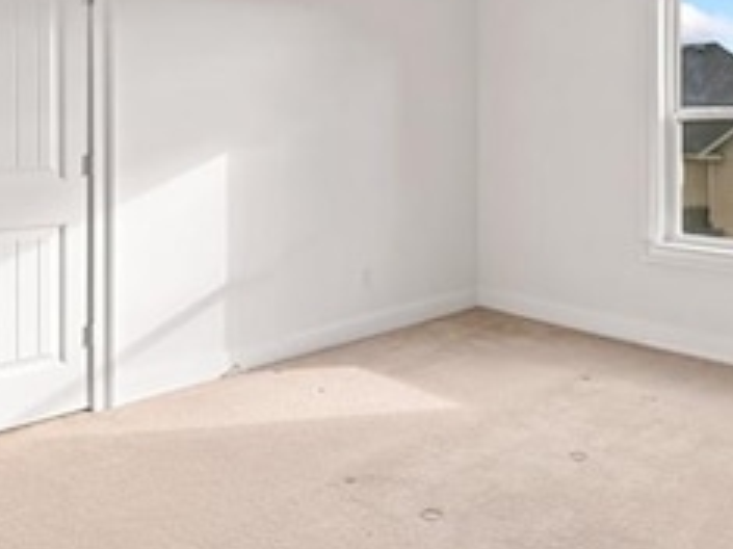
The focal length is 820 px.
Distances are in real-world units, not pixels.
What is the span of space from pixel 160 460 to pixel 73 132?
54.7 inches

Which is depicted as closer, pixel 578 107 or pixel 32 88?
pixel 32 88

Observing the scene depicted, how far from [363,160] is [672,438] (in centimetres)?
230

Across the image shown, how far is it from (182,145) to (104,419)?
126 cm

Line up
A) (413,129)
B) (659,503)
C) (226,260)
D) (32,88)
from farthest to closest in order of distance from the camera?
(413,129) → (226,260) → (32,88) → (659,503)

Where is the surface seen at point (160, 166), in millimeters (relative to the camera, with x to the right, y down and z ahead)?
(-944, -519, 3813)

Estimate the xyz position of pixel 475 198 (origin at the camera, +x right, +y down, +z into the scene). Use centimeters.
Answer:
(74, -53, 540)

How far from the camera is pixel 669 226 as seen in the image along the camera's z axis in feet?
14.7

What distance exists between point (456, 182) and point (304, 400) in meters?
2.06

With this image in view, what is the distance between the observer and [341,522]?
8.82ft

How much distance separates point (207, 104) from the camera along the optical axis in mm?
3945

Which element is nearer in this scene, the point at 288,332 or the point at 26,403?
the point at 26,403

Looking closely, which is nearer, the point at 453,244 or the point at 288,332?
the point at 288,332

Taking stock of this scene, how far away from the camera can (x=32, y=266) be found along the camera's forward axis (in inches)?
136

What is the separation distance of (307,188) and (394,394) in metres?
1.28

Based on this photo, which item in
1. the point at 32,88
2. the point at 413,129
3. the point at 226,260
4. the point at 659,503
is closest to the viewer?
the point at 659,503

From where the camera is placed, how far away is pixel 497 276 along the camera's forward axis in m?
5.37

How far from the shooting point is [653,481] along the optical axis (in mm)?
2928

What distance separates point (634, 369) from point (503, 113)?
1856 mm

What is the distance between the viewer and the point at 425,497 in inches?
112

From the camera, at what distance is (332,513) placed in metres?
2.75

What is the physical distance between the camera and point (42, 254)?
11.4 ft

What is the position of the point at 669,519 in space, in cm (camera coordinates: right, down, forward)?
(96, 75, 266)
